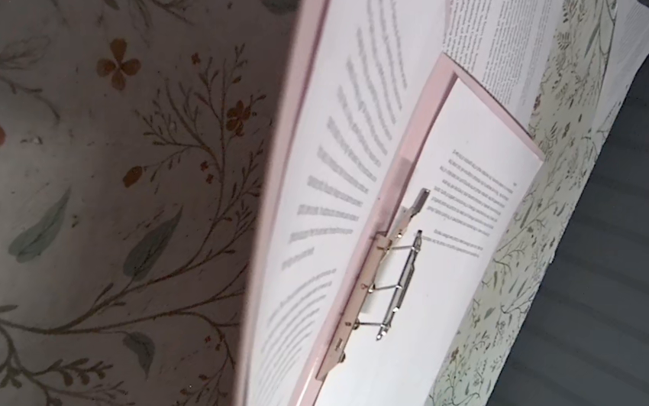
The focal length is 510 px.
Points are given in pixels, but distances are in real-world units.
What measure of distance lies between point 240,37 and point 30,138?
0.08 meters

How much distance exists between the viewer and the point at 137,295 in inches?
7.40

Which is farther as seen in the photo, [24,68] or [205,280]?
[205,280]

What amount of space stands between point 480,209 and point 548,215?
10.06 inches

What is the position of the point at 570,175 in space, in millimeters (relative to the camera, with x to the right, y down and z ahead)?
(283, -31, 683)

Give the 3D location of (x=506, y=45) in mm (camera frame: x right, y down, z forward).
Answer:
(119, -101, 382)

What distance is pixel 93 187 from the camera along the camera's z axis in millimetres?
157

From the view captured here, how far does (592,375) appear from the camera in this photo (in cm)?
80.8

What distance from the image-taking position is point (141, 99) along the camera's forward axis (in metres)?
0.16

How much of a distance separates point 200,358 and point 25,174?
0.12 meters

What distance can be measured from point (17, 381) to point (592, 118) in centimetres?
66.5

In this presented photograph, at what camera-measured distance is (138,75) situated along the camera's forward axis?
15.7 cm

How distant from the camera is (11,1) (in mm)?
119

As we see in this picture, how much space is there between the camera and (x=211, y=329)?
0.760ft

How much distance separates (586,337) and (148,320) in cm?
76.7

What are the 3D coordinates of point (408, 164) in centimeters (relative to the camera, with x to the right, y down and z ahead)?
(4.6, -2.1, 31.9)

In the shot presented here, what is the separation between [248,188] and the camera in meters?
0.22

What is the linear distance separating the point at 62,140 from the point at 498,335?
654 millimetres

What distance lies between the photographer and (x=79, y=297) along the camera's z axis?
16.6 cm
